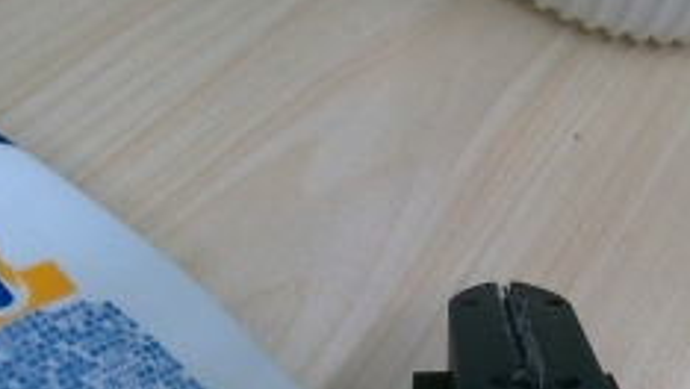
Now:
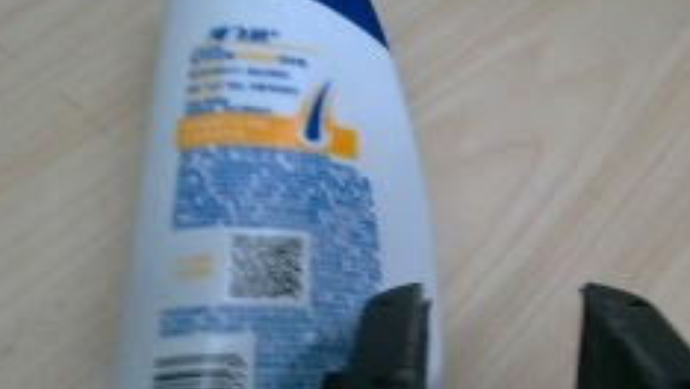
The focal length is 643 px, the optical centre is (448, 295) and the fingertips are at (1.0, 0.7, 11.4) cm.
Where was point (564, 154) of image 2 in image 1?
[335, 298]
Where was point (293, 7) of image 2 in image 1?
out of view
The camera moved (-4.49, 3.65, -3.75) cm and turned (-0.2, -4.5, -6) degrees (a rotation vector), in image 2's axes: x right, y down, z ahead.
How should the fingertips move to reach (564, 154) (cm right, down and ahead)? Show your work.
Same point in image 1: (335, 298)
Lens distortion: small
With the camera's turn undone = (335, 298) rotated by (0.2, 4.5, 6) degrees = (387, 287)
Disparity in x = 387 - 564 = -177 px
Pixels from centre = 387 - 448 = -61 px
Depth = (focal length · move right - pixels from centre · move ahead) / disparity = (643 · (-4.49) - (-61) · (-3.75)) / (-177) = (-2887.07 - 228.75) / (-177) = -3115.82 / (-177) = 17.6 cm
Right of the camera = (x - centre x) · depth / focal length = (564 - 448) · 17.6 / 643 = 3.2 cm
Down from the camera = (y - centre y) · depth / focal length = (154 - 295) · 17.6 / 643 = -3.9 cm
Offset = (right, down, depth) - fingertips = (3.2, -3.9, 17.6) - (1.0, 0.7, 11.4) = (2.2, -4.6, 6.2) cm
Between the fingers? no
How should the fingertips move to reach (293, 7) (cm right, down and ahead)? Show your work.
Same point in image 1: out of view, so can't triangulate
Depth by eye ≈ 14.1 cm
Right of the camera = (x - centre x) · depth / focal length = (293 - 448) · 14.1 / 643 = -3.4 cm
Down from the camera = (y - centre y) · depth / focal length = (7 - 295) · 14.1 / 643 = -6.3 cm
Offset = (right, down, depth) - fingertips = (-3.4, -6.3, 14.1) - (1.0, 0.7, 11.4) = (-4.4, -7.0, 2.7) cm
Between the fingers? no
